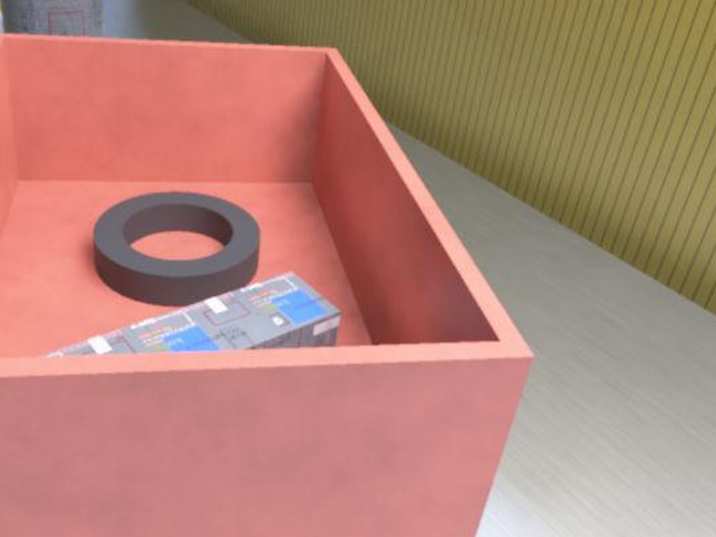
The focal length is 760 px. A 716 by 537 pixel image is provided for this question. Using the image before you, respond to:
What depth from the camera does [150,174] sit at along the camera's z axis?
621 mm

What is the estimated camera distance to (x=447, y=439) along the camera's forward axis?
12.56 inches

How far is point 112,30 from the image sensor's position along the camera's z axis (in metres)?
0.96

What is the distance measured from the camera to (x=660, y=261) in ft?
2.10

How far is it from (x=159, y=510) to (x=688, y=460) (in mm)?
296

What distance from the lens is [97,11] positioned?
2.158 ft

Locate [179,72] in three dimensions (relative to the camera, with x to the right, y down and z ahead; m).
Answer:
(-0.138, -0.152, 0.579)

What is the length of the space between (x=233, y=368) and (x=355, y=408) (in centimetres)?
5.3

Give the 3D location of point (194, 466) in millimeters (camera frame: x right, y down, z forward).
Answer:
(-63, 77, 296)

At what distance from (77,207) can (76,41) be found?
12.5 centimetres

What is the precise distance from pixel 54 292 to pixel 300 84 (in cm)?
25.5

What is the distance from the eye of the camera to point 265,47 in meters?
0.59

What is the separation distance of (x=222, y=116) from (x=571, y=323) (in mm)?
309

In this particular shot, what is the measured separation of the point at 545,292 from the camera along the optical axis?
0.57 meters

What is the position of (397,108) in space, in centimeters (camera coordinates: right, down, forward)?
(4.4, -17.8, 84.6)

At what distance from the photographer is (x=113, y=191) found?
23.72 inches

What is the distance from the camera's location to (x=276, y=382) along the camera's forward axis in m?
0.28
